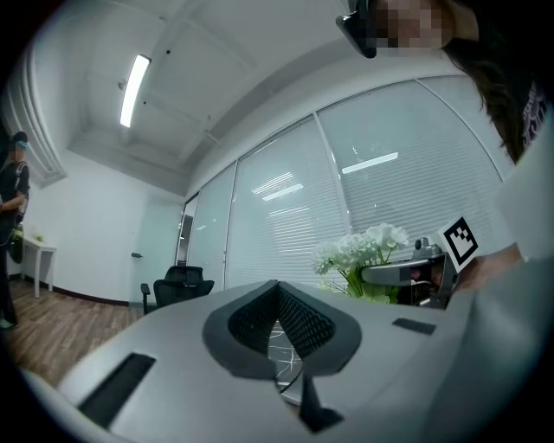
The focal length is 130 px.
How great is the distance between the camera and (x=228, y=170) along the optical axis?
1.74 metres

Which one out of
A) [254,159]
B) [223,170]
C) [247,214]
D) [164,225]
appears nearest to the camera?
[247,214]

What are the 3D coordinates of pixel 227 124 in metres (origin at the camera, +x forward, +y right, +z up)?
(2.187, -1.014, 1.943)

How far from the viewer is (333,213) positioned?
0.76m

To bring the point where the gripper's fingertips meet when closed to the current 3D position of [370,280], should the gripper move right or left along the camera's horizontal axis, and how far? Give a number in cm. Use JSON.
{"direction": "right", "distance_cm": 12.5}

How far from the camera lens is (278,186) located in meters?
1.09

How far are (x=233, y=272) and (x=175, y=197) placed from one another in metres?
2.74

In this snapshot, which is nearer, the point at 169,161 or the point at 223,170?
the point at 223,170

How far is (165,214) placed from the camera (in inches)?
94.36

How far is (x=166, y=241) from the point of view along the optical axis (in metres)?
2.31

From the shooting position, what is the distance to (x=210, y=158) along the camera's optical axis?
96.74 inches

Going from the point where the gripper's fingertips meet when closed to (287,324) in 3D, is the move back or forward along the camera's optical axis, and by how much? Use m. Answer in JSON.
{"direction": "back", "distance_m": 0.024}

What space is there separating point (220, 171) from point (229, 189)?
59.3 cm

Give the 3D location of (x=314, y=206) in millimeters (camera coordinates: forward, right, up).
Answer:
(849, 247, 94)

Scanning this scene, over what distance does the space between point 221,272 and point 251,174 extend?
1.10 meters

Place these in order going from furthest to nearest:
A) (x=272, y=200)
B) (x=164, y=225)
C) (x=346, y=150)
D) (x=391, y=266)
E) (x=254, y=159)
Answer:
(x=164, y=225), (x=254, y=159), (x=272, y=200), (x=346, y=150), (x=391, y=266)

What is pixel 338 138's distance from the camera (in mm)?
872

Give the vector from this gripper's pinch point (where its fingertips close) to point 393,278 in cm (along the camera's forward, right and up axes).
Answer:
(2.0, 14.4, -2.3)

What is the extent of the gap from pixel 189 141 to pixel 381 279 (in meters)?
3.58

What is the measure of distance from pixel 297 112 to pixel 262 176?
0.88 metres

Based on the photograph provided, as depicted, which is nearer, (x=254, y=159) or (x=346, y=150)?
(x=346, y=150)

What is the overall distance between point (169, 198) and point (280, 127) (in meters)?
2.89

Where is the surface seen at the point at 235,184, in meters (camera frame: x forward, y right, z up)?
(1.515, -0.506, 0.434)

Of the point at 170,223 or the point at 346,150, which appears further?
the point at 170,223

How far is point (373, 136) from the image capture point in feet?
2.34

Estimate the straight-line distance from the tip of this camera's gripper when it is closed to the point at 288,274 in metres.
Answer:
0.78

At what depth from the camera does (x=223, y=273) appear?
1.17m
